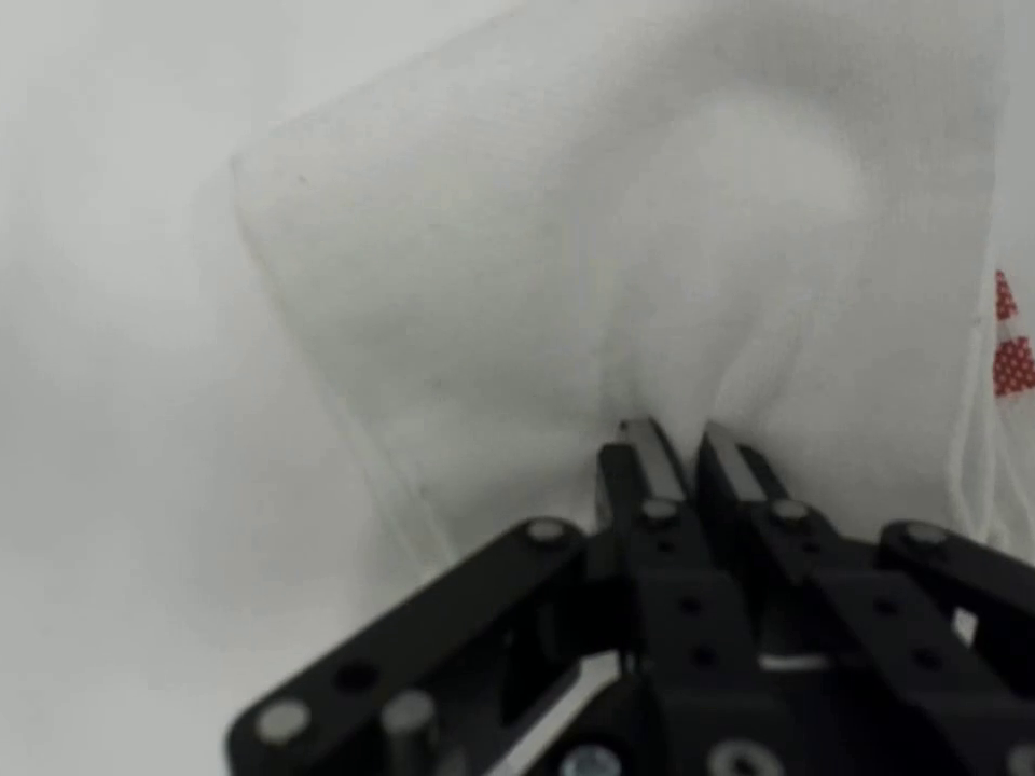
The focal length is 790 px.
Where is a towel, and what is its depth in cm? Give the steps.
Location: (635, 213)
Endpoints: (273, 291), (995, 277)
Span in the image = √((995 - 273)² + (291 - 277)²) = 722 px
True span ≈ 14.5 cm
Distance from the camera = focal length · true span / span in the image = 790 · 14.5 / 722 = 15.9 cm
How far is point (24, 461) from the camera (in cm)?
22.5
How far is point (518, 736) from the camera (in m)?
0.12
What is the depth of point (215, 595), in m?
0.22
